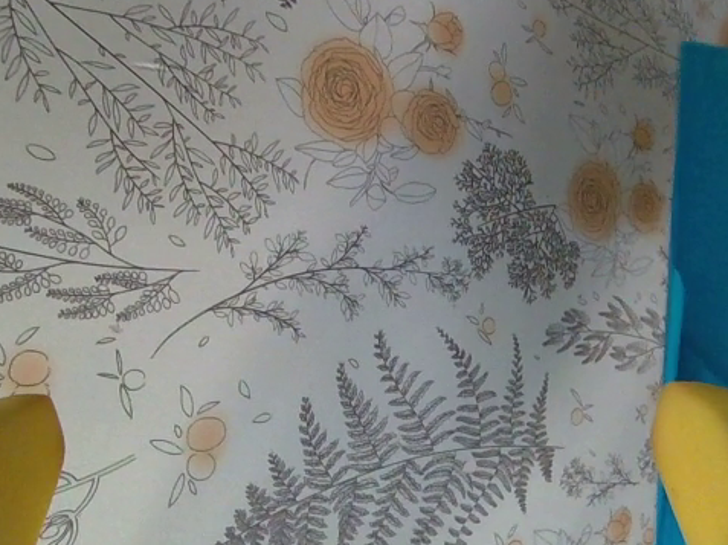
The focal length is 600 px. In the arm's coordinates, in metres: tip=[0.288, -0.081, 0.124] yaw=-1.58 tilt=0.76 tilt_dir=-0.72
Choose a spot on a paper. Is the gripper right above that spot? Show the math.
Paper: pixel (263, 145)
Where the gripper would land: (171, 340)
Error right in the image ~ 0.030 m
Error up in the image ~ 0.064 m
Image right, in the arm's axes = (cos(yaw), sin(yaw)) = (cos(-1.58), sin(-1.58)) = (-0.009, -1.000)
Image up, in the arm's axes = (-sin(yaw), cos(yaw)) = (1.000, -0.009)
Move = error right * image right + error up * image up = 0.030 * (-0.009, -1.000) + 0.064 * (1.000, -0.009) = (0.064, -0.031) m
New position = tip + move = (0.288, -0.081) + (0.064, -0.031) = (0.352, -0.112) m
Length of the move = sqrt(0.064**2 + (-0.031)**2) = 0.071 m
Lined up (within 0.02 m)? 0.071 >= 0.02, so no
